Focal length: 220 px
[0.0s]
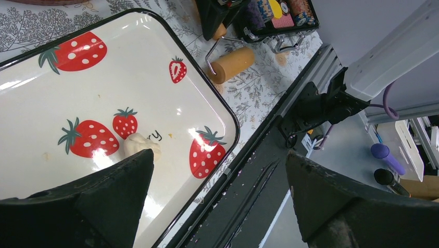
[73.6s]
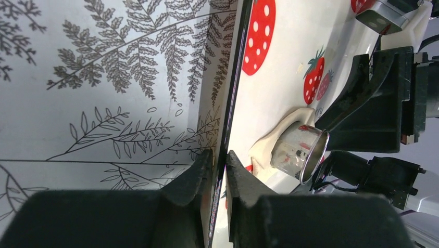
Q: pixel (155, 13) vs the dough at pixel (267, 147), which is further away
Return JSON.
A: {"estimate": "dough at pixel (267, 147)"}
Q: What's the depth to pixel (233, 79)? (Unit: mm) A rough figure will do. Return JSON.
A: {"estimate_mm": 119}
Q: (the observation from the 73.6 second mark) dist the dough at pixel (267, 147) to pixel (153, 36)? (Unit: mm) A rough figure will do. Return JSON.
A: {"estimate_mm": 147}
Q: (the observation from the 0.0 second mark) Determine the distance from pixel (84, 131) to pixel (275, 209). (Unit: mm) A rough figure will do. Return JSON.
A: {"estimate_mm": 353}
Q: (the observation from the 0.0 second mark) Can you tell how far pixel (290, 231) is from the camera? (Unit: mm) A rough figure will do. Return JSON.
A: {"estimate_mm": 444}
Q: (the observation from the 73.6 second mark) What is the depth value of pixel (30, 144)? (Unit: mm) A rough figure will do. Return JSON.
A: {"estimate_mm": 75}
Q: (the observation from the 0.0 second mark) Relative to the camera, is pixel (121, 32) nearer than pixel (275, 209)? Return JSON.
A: {"estimate": true}
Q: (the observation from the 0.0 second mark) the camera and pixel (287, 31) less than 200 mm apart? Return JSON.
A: {"estimate": false}
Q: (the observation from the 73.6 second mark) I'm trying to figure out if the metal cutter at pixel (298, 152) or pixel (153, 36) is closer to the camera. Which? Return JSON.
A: {"estimate": "pixel (153, 36)"}
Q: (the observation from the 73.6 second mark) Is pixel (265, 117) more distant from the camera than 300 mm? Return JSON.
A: {"estimate": false}
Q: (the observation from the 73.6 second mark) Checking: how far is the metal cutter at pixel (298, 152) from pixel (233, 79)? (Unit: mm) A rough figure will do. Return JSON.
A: {"estimate_mm": 121}
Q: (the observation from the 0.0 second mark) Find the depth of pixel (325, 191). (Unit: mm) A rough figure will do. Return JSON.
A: {"estimate_mm": 90}
